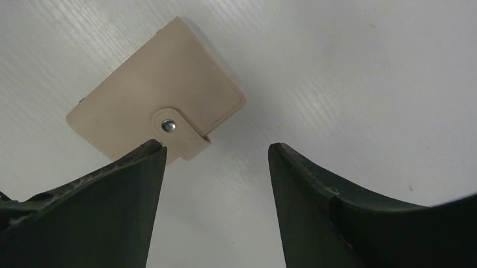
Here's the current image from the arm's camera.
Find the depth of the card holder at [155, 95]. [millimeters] 204
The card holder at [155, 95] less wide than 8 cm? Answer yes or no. no
